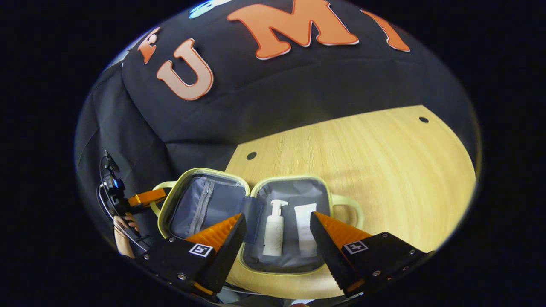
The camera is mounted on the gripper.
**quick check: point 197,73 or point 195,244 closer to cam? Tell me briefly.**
Point 195,244, by the look of it.

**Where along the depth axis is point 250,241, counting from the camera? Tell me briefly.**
Point 250,241 sits about 28.2 cm away.

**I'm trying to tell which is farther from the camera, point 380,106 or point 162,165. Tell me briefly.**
It's point 162,165.

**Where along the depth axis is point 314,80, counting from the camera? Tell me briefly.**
40.2 cm, roughly.

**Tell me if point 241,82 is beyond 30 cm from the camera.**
Yes

